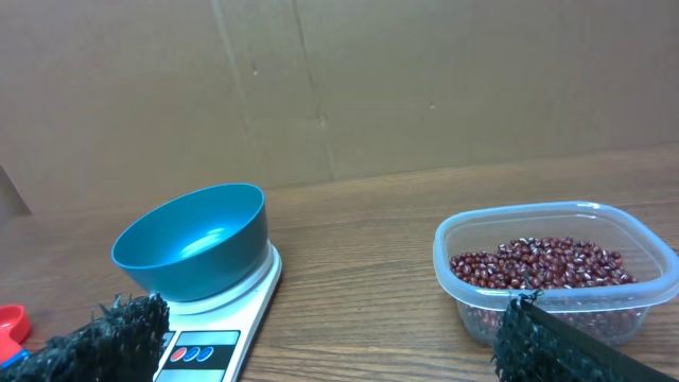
Report the distance the blue bowl at (189, 265) lies ahead of the fingertips along the gripper's heading. I need it in inches. Roughly is fine. Number only.
7
L/R offset to the blue bowl at (189, 265) from the tips? I need it in inches. Roughly is fine. Number only. Count right as positive.
-5
Tell me how far the end effector's fingertips are from the white scale at (215, 323). I need it in inches. Roughly is fine. Number only.
11
